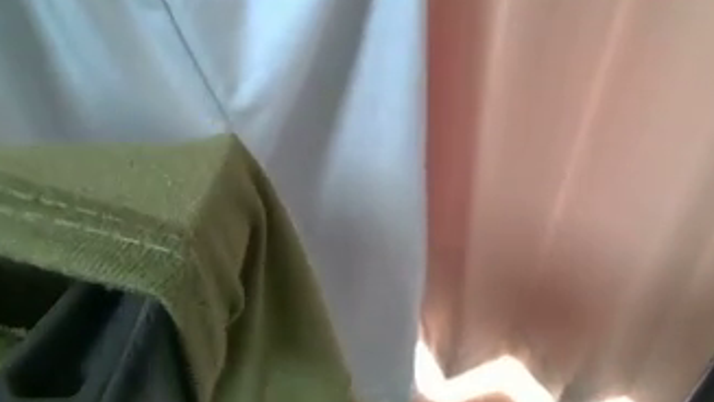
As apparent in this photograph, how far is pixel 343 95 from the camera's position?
567mm

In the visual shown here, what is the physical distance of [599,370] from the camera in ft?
3.573

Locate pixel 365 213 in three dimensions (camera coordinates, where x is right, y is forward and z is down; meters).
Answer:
(0.010, 0.661, 0.011)

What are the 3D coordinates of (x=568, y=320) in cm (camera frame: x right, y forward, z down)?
(31.2, 101.4, 17.5)

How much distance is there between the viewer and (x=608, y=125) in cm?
71.8

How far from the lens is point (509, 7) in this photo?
0.652 m

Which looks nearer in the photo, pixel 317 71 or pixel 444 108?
pixel 317 71

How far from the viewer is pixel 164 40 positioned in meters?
0.503

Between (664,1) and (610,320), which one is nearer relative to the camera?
(664,1)

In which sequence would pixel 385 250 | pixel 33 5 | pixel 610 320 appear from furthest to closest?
1. pixel 610 320
2. pixel 385 250
3. pixel 33 5

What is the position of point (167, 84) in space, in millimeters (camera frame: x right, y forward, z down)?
(-131, 524, -82)

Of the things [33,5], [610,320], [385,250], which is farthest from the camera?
[610,320]

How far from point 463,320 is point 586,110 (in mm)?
487

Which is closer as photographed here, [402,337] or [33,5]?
[33,5]

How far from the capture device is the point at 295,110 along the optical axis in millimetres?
561

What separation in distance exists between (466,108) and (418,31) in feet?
0.810

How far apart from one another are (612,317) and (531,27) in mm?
498

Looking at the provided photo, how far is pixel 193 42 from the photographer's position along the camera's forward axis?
1.661 ft

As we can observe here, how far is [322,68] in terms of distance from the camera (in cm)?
54.3

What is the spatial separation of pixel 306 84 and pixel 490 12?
0.718ft

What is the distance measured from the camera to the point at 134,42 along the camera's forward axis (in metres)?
0.501

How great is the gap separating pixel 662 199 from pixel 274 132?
46.3 cm

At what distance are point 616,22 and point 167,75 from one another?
39.0 cm
